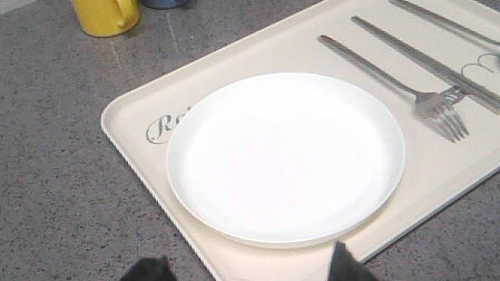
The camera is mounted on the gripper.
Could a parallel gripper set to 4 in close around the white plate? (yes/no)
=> no
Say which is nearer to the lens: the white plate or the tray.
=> Pretty sure it's the tray.
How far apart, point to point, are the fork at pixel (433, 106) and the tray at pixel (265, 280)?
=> That's roughly 8.5 in.
